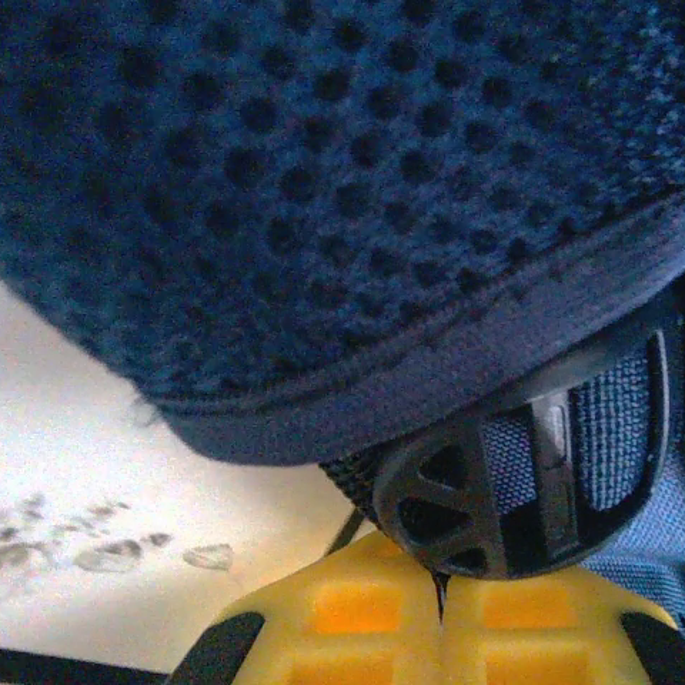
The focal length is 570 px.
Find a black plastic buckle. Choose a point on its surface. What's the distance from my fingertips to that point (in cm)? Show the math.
Where the fingertips would meet: pixel (435, 551), depth ≈ 9.4 cm
Black plastic buckle: pixel (434, 471), depth ≈ 6.3 cm
Forward = object depth − fingertip depth = 6.3 − 9.4 = -3.1 cm
Right of the fingertips ≈ -0.1 cm
Down from the fingertips ≈ -2.0 cm
Straight-line distance = √(forward² + right² + down²) = √((-3.1)² + (-0.1)² + (-2.0)²) = 3.7 cm
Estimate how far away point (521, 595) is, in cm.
7.0
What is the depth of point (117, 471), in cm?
6.8
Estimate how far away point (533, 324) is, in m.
0.057
